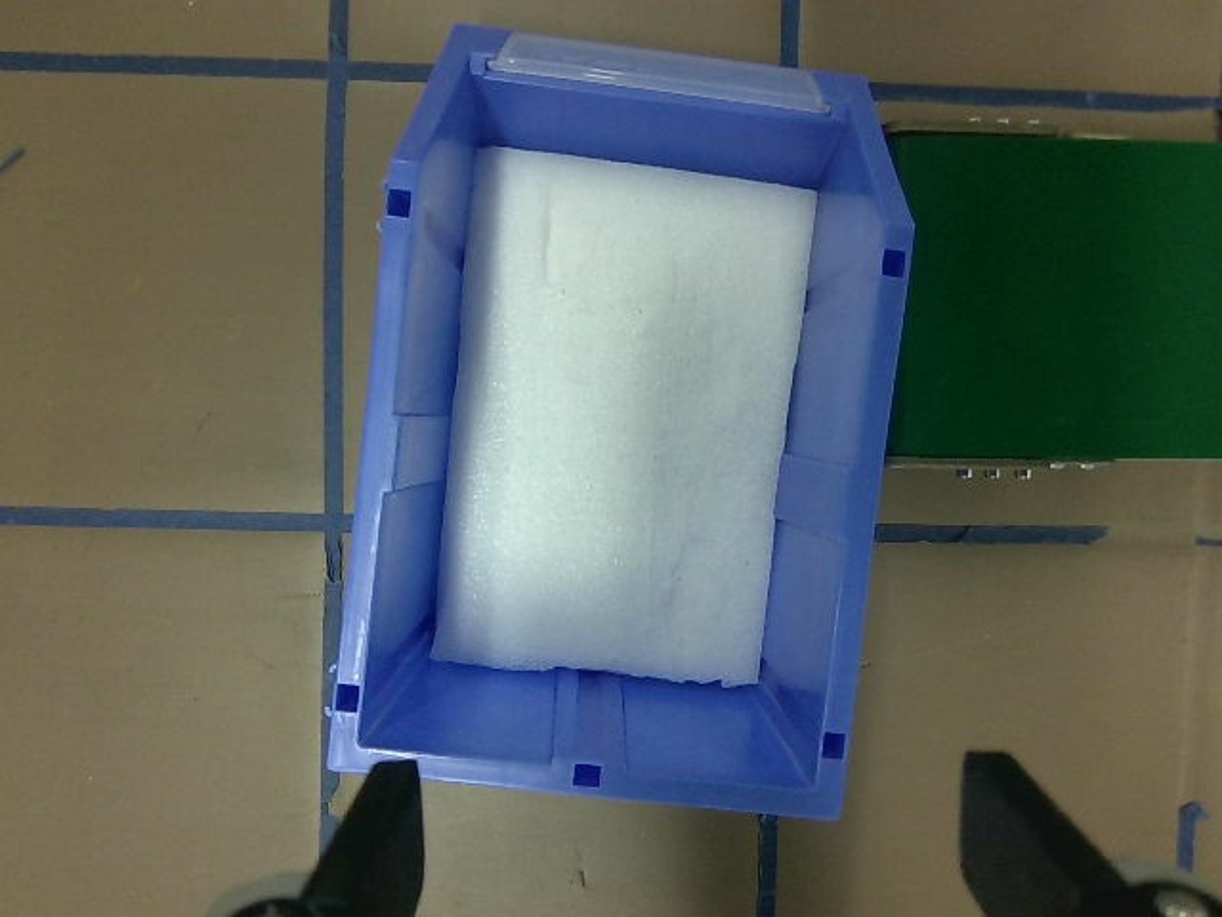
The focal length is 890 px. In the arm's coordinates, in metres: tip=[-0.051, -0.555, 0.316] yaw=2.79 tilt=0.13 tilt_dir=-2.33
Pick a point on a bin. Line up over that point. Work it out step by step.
Bin: pixel (380, 574)
Going straight down, the gripper lands at: (617, 580)
Offset right in the image ≈ -0.097 m
Offset up in the image ≈ 0.017 m
Image right, in the arm's axes = (cos(yaw), sin(yaw)) = (cos(2.79), sin(2.79)) = (-0.939, 0.344)
Image up, in the arm's axes = (-sin(yaw), cos(yaw)) = (-0.344, -0.939)
Move = offset right × image right + offset up × image up = -0.097 × (-0.939, 0.344) + 0.017 × (-0.344, -0.939) = (0.085, -0.049) m
New position = tip + move = (-0.051, -0.555) + (0.085, -0.049) = (0.034, -0.604) m
Distance to move = √(0.085² + (-0.049)²) = 0.098 m
Lined up to begin with (within 0.02 m)? 0.098 ≥ 0.02, so no
